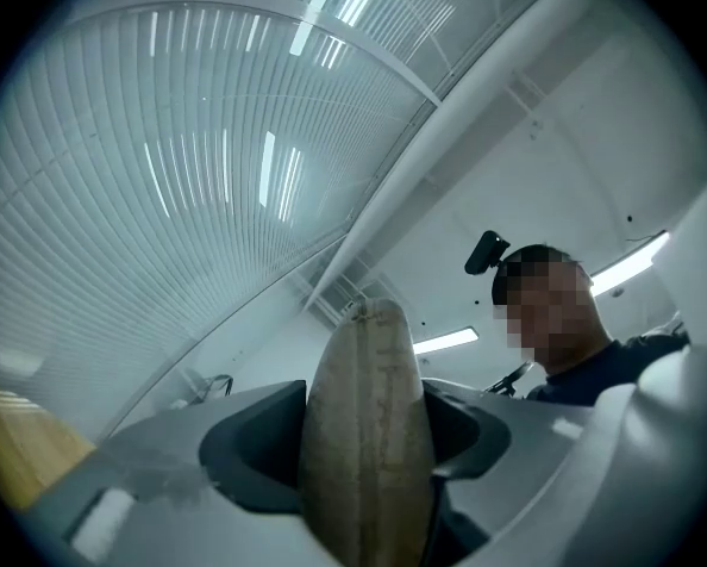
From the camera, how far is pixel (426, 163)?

The camera is 4.7 ft from pixel (426, 163).

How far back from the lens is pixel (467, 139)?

It's about 4.1 ft away.

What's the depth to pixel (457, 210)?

It's about 5.5 ft away.

